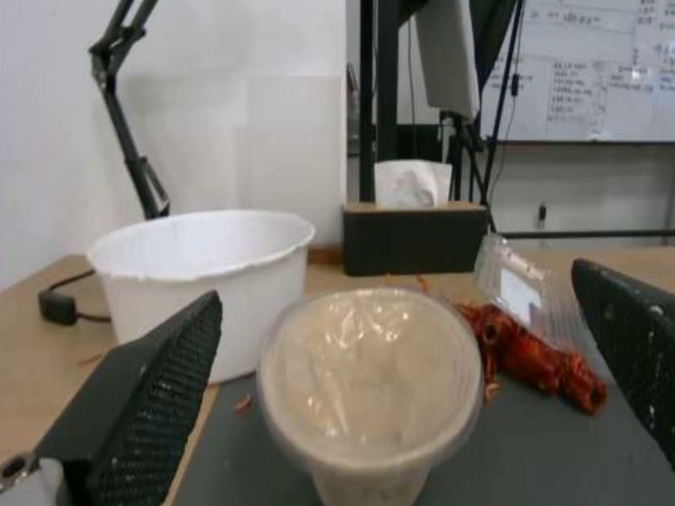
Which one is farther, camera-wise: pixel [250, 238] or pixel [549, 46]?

Pixel [549, 46] is the more distant one.

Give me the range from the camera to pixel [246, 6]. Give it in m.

Roughly 0.66 m from the viewpoint.

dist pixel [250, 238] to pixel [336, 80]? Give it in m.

approx 0.24 m

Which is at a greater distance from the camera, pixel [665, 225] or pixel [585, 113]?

Pixel [665, 225] is further.

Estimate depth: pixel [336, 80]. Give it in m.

0.65 m or so.

